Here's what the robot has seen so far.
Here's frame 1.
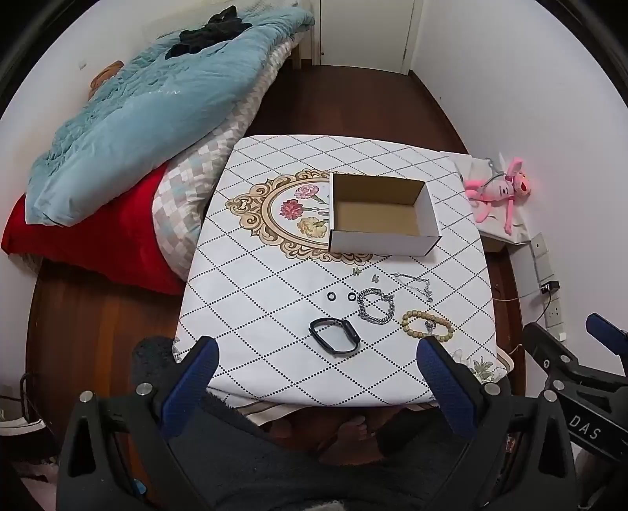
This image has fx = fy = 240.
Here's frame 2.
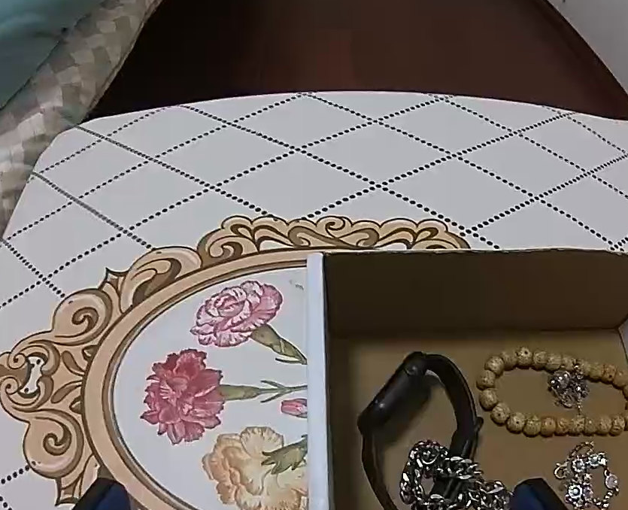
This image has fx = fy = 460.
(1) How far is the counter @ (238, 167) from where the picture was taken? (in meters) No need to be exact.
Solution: about 0.30 m
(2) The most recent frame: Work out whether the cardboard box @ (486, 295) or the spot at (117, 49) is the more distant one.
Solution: the spot at (117, 49)
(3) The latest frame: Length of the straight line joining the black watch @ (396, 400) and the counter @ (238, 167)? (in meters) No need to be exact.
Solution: about 0.19 m
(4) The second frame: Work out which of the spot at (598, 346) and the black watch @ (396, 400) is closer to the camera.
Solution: the black watch @ (396, 400)
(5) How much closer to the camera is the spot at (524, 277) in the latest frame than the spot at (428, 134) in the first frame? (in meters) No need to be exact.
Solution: 1.06 m
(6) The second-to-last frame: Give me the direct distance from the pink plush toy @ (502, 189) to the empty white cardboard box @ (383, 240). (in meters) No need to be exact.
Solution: about 0.76 m
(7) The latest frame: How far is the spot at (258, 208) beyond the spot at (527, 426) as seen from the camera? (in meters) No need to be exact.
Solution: about 0.09 m
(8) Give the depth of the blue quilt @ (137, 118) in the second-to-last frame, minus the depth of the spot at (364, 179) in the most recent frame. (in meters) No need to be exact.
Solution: 0.05 m
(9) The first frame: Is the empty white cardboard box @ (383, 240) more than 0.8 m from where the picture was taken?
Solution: no
